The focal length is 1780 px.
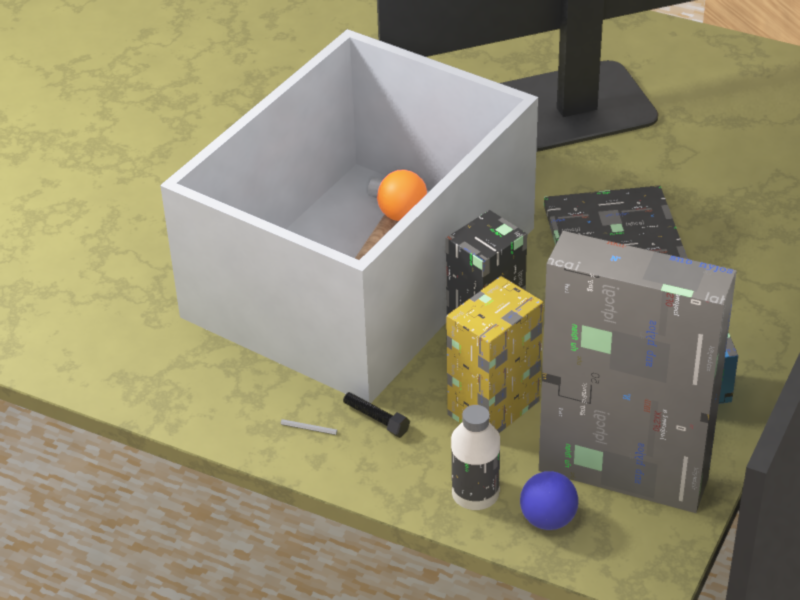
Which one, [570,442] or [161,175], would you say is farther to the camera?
[161,175]

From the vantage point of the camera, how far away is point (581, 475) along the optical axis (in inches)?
82.05

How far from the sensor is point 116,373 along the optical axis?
224.9 centimetres

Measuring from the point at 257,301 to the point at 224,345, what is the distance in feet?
0.357

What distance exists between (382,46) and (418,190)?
20.0 centimetres

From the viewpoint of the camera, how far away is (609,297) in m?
1.886

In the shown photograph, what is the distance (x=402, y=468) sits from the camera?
6.945 ft

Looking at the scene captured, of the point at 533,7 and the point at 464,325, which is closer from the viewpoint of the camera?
the point at 464,325

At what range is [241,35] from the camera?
110.56 inches

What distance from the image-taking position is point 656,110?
2.617m

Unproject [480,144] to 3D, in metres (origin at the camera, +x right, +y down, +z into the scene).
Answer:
(0.101, -0.194, 2.221)

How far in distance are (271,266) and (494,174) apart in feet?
1.060

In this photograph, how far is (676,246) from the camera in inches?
93.72

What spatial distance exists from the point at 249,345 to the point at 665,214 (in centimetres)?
60.4

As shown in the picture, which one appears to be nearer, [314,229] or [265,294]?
[265,294]

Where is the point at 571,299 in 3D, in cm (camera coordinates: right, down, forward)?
(18.4, -0.1, 190.9)

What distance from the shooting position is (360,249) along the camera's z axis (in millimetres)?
2411
